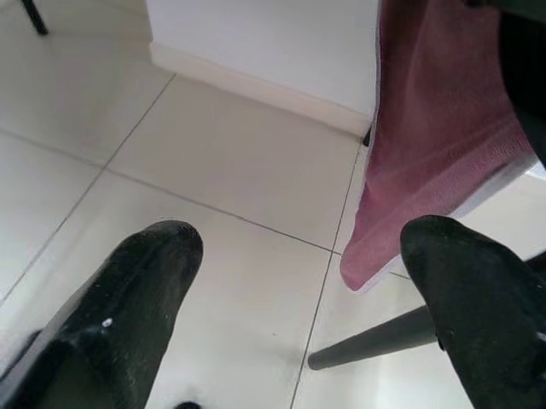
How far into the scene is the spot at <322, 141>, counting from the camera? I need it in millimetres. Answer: I'd estimate 989 mm.
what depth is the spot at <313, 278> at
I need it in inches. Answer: Approximately 30.3 in.
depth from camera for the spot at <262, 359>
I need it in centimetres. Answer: The camera is 65.6 cm from the spot at <262, 359>.
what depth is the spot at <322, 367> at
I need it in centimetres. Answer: The depth is 60.4 cm.
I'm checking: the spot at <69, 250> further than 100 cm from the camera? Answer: No.
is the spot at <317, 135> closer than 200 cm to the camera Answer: Yes.
